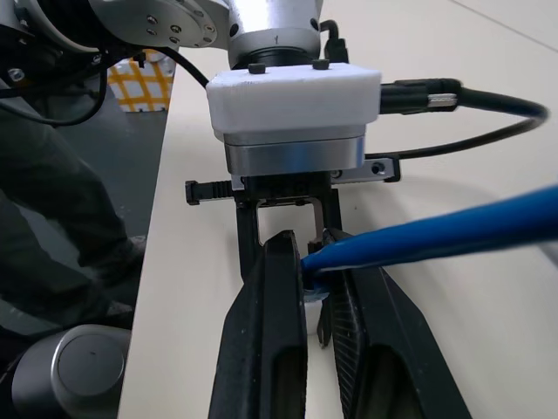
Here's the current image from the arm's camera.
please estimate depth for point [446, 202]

about 21.9 centimeters

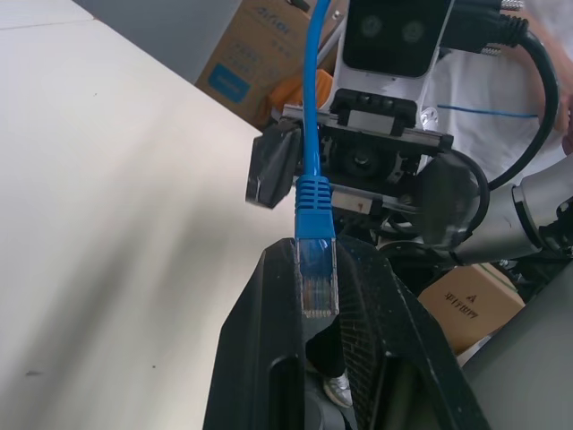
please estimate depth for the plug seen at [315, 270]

about 9.3 centimeters

